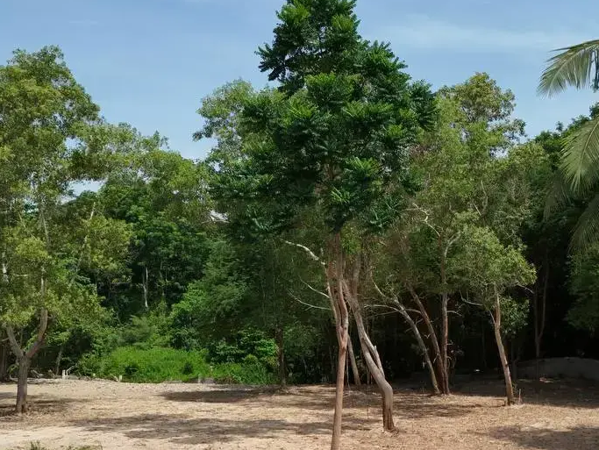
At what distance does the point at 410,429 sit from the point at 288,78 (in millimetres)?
8184

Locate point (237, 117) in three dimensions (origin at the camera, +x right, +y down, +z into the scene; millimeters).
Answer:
(-1204, -2117, 14634)

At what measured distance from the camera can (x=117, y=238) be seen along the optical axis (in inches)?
671

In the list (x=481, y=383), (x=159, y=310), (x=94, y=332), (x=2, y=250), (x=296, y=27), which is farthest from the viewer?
(x=159, y=310)

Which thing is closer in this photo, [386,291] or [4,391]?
[386,291]

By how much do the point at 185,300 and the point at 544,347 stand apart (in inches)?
738

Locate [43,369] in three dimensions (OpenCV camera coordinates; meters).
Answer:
(-11.18, 6.39, 33.34)

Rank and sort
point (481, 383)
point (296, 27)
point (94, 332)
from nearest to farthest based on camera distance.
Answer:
point (296, 27) → point (481, 383) → point (94, 332)

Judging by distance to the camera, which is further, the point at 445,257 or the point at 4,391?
the point at 4,391

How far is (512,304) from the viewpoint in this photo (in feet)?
57.3

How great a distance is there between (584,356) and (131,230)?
53.5 feet

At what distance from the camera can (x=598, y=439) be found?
1258 centimetres

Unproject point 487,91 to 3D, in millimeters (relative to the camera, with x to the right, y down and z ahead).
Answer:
(5077, -3605, 19245)

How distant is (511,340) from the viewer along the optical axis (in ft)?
84.1

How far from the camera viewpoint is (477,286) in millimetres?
16095

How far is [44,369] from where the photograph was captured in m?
33.3

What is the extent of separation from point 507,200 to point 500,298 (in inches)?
96.5

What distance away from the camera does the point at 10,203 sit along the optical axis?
16.4m

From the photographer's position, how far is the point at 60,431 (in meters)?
14.7

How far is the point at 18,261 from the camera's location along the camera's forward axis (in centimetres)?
1585

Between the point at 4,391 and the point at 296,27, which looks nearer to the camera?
the point at 296,27

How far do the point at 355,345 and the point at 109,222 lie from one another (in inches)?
452

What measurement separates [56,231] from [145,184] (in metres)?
2.22
